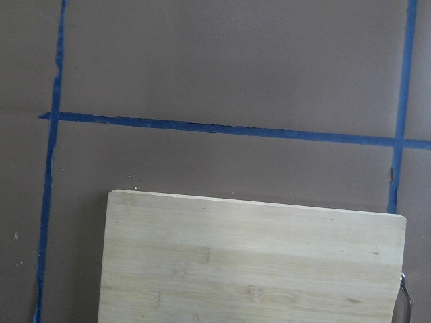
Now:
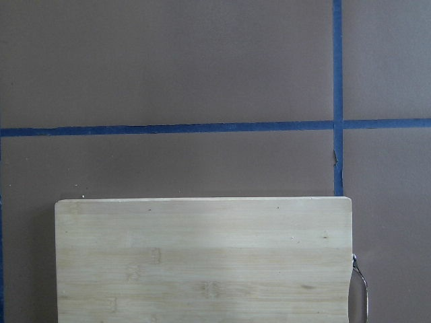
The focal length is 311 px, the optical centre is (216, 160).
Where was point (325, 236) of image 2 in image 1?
[376, 252]
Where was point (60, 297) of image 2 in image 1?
[103, 286]
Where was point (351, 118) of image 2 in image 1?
[412, 138]
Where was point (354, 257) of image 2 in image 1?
[403, 276]
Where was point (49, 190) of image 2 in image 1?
[102, 178]
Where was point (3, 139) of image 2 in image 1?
[60, 123]
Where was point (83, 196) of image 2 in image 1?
[135, 188]
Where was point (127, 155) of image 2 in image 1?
[184, 152]
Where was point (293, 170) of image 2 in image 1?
[349, 183]
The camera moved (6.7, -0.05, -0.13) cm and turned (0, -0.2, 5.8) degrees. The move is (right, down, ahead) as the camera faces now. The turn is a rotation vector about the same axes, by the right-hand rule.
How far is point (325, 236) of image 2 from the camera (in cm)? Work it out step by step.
In image 1: (376, 252)
Lens distortion: small
Without the rotation = (376, 252) rotated by (0, 0.2, -5.8) degrees = (386, 235)
Disparity in x = 386 - 325 = 61 px
Pixels from centre = 386 - 216 = 170 px
Depth = (focal length * move right - pixels from centre * move ahead) / disparity = (311 * 6.7 - 170 * (-0.13)) / 61 = (2083.7 - (-22.1)) / 61 = 2105.8 / 61 = 34.5 cm
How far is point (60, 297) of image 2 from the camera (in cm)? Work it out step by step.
In image 1: (103, 286)
Lens distortion: small
Without the rotation = (103, 286) rotated by (0, 0.2, -5.8) degrees = (118, 297)
Disparity in x = 118 - 60 = 58 px
Pixels from centre = 118 - 216 = -98 px
Depth = (focal length * move right - pixels from centre * move ahead) / disparity = (311 * 6.7 - (-98) * (-0.13)) / 58 = (2083.7 - 12.74) / 58 = 2070.96 / 58 = 35.7 cm
